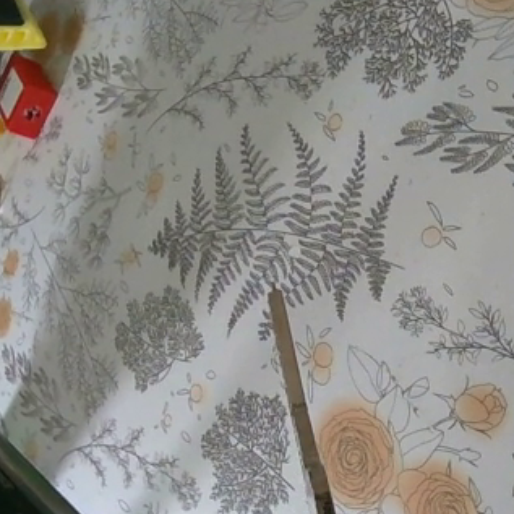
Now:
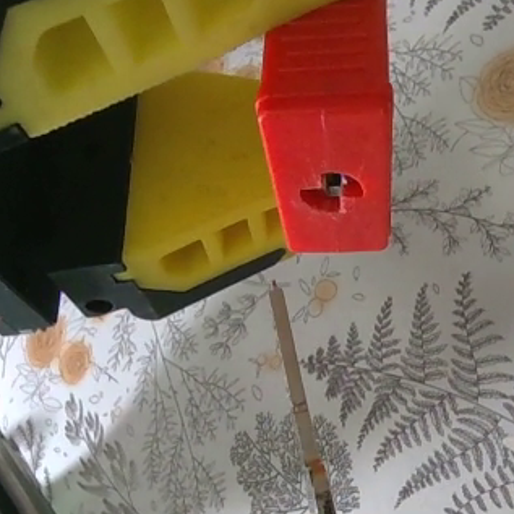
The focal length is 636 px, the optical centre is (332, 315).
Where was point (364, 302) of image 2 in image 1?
[181, 180]
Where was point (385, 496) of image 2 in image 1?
[219, 332]
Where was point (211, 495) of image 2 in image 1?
[108, 382]
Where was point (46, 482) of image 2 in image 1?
[0, 422]
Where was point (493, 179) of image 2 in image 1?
[252, 38]
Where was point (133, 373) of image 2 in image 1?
[41, 308]
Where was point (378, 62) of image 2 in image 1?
moved
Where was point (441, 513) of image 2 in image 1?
[257, 328]
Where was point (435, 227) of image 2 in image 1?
[219, 97]
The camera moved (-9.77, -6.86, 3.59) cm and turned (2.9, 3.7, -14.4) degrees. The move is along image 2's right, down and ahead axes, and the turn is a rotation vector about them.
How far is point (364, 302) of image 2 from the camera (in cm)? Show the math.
Match in image 1: (181, 180)
Lens distortion: small
Without the rotation = (181, 180) rotated by (-2.9, -3.7, 14.4) degrees = (174, 173)
Parallax in x = 174 - 364 = -190 px
Pixels from centre = 174 - 332 = -158 px
Depth = (focal length * move right - pixels from centre * move ahead) / parallax = (636 * (-9.77) - (-158) * 3.59) / (-190) = (-6213.72 - (-567.22)) / (-190) = -5646.5 / (-190) = 29.7 cm
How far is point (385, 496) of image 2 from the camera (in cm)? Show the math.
Match in image 1: (219, 332)
Lens distortion: small
Without the rotation = (219, 332) rotated by (-2.9, -3.7, 14.4) degrees = (172, 330)
Parallax in x = 172 - 385 = -213 px
Pixels from centre = 172 - 332 = -160 px
Depth = (focal length * move right - pixels from centre * move ahead) / parallax = (636 * (-9.77) - (-160) * 3.59) / (-213) = (-6213.72 - (-574.4)) / (-213) = -5639.32 / (-213) = 26.5 cm
